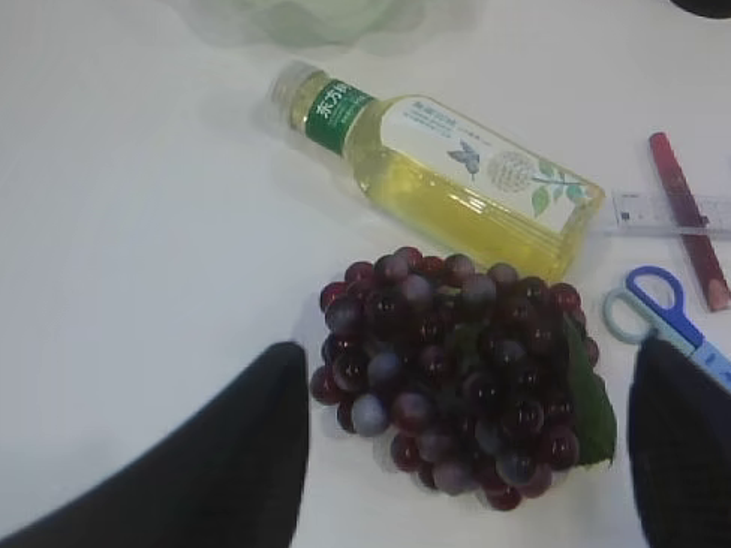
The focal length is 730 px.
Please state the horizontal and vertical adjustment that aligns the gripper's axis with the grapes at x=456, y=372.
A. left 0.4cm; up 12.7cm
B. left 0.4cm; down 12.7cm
B
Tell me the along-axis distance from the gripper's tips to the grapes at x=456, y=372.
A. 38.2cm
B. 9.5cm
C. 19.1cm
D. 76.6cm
C
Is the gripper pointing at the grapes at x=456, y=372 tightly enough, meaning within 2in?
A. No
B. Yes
A
